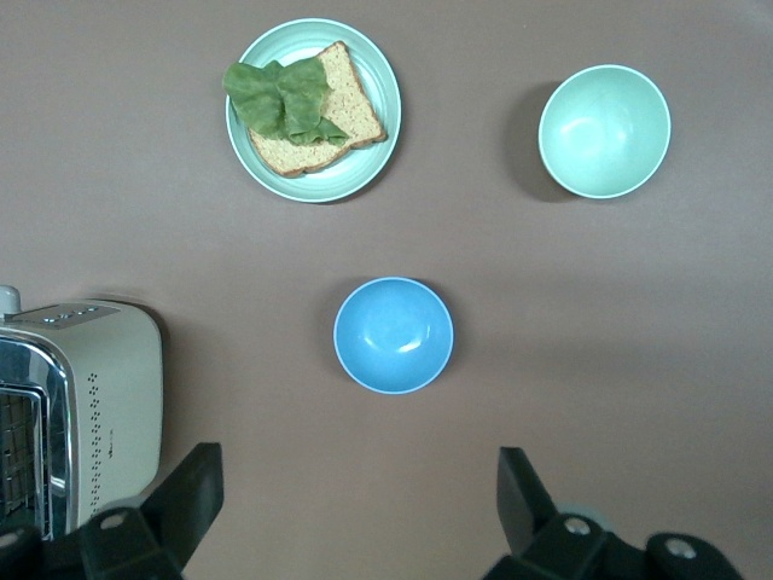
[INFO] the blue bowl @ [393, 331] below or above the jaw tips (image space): above
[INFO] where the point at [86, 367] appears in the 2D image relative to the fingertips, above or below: above
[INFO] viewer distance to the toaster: 441 millimetres
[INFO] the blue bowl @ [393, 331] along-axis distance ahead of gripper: 413 millimetres
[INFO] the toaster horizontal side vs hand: left
